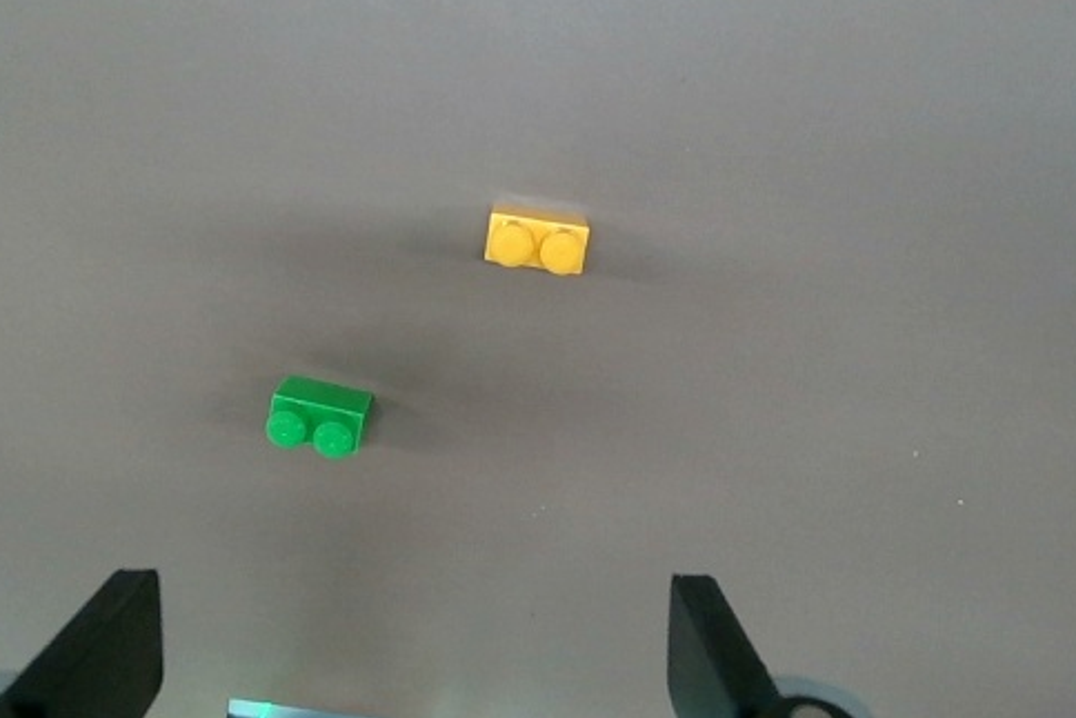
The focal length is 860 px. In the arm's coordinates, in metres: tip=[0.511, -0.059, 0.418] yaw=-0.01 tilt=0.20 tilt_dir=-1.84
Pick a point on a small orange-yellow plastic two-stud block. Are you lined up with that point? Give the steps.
Small orange-yellow plastic two-stud block: at (523, 236)
Where the gripper would land: (489, 184)
Error right in the picture ≈ 0.022 m
Error up in the picture ≈ -0.026 m
Picture right, in the arm's axes = (cos(yaw), sin(yaw)) = (cos(-0.01), sin(-0.01)) = (1.000, -0.010)
Picture up, in the arm's axes = (-sin(yaw), cos(yaw)) = (0.010, 1.000)
Move = error right · picture right + error up · picture up = 0.022 · (1.000, -0.010) + (-0.026) · (0.010, 1.000) = (0.022, -0.026) m
Target = tip + move = (0.511, -0.059) + (0.022, -0.026) = (0.533, -0.085) m
Distance to move = √(0.022² + (-0.026)²) = 0.034 m
Lined up (within 0.02 m)? 0.034 ≥ 0.02, so no
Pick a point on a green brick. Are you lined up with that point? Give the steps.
Green brick: at (312, 412)
Where the gripper would land: (489, 184)
Error right in the picture ≈ -0.122 m
Error up in the picture ≈ -0.147 m
Picture right, in the arm's axes = (cos(yaw), sin(yaw)) = (cos(-0.01), sin(-0.01)) = (1.000, -0.010)
Picture up, in the arm's axes = (-sin(yaw), cos(yaw)) = (0.010, 1.000)
Move = error right · picture right + error up · picture up = -0.122 · (1.000, -0.010) + (-0.147) · (0.010, 1.000) = (-0.123, -0.146) m
Target = tip + move = (0.511, -0.059) + (-0.123, -0.146) = (0.388, -0.205) m
Distance to move = √((-0.123)² + (-0.146)²) = 0.191 m
Lined up (within 0.02 m)? 0.191 ≥ 0.02, so no
